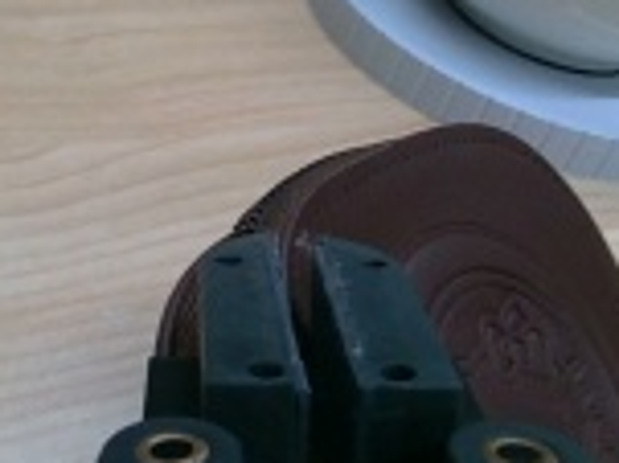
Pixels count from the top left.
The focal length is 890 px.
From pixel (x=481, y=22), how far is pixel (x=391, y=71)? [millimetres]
The distance is about 42 mm.

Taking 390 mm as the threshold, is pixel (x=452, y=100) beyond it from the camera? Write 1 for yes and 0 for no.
0

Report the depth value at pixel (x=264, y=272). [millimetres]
Around 104 mm.

